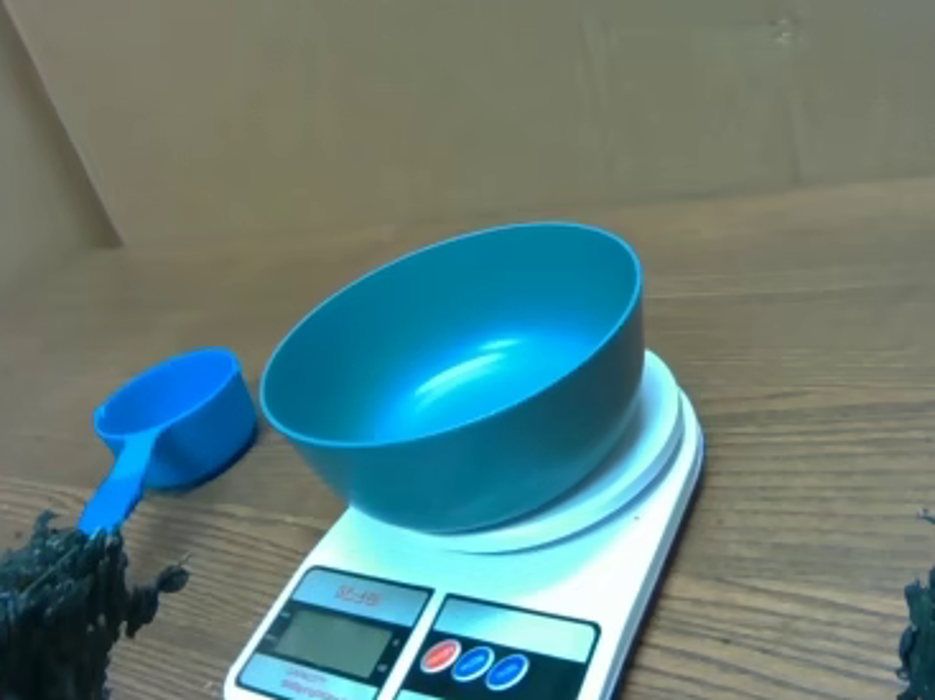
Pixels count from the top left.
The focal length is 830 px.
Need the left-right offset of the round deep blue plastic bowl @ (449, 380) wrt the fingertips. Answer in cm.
Left by 4.3 centimetres

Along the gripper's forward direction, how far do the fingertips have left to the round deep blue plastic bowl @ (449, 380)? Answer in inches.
11.3 inches

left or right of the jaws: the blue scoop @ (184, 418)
Left

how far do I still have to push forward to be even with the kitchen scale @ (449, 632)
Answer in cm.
15.3 centimetres

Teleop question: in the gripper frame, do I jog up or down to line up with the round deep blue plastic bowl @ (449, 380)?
Down

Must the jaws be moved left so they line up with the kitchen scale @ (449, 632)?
Yes

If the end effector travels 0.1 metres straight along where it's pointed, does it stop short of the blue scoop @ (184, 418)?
Yes

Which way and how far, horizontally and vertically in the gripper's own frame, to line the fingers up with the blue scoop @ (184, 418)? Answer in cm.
Left by 19.6 centimetres and down by 19.6 centimetres

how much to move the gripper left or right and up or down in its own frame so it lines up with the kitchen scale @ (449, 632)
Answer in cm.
Left by 3.1 centimetres and down by 18.0 centimetres

